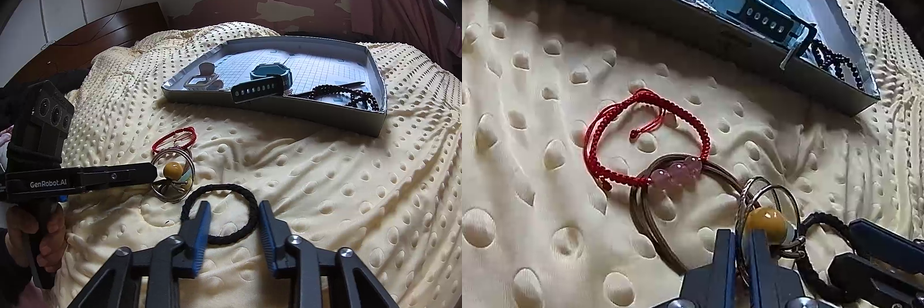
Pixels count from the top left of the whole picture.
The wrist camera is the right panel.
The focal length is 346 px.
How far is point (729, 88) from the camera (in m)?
0.200
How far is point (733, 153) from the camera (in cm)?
16.8
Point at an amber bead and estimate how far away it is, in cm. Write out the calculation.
Pixel: (766, 219)
Endpoints: (747, 213), (787, 233)
Apparent size = √((787 − 747)² + (233 − 213)²) = 45 px
Physical size ≈ 1.8 cm
Distance from the camera = focal length × physical size / apparent size = 346 × 1.8 / 45 = 13.8 cm
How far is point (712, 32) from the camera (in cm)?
19.3
